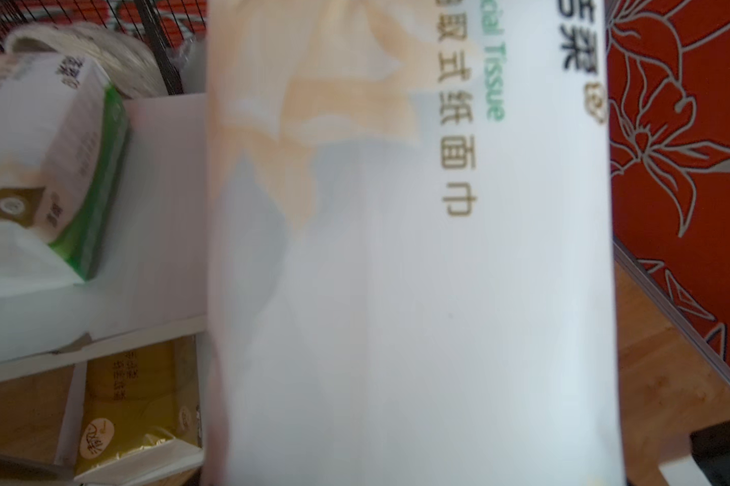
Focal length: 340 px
The estimated depth of the white tissue pack @ 17,121 from the camera is 0.167m.
The lateral shift required before the jaws line up with the white tissue pack @ 17,121 is 0.189m left.
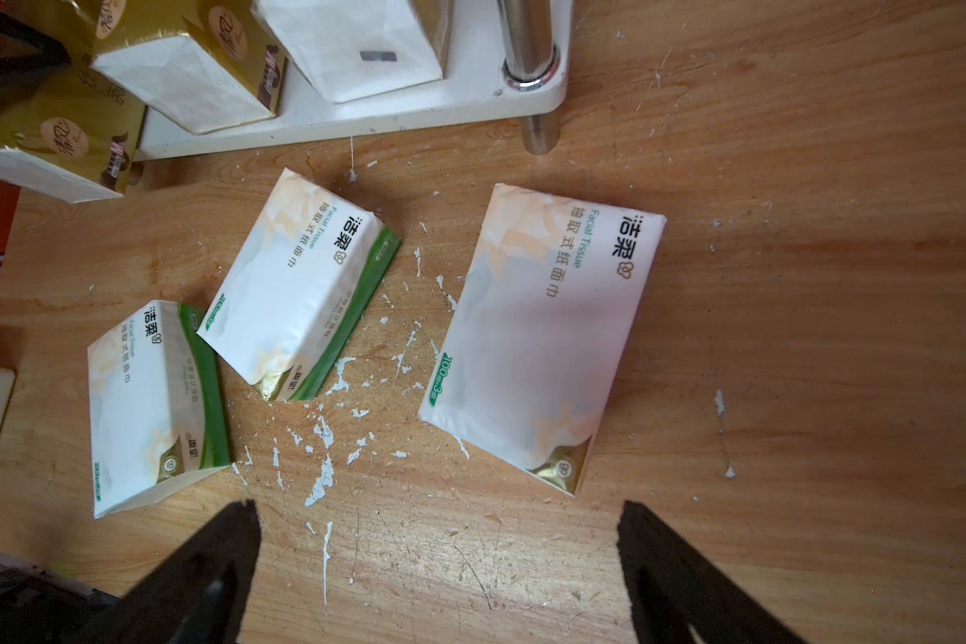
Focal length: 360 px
The estimated depth of the white tissue pack @ 516,391 from the camera is 0.181m.
The lateral shift required before the jaws line up with the white tissue pack @ 516,391 is 0.035m right.
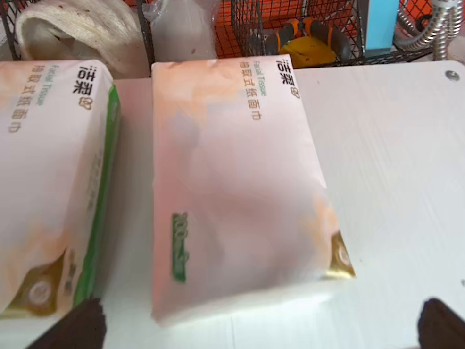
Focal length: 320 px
The estimated depth of the white tissue pack @ 250,247 from the camera is 0.132m.
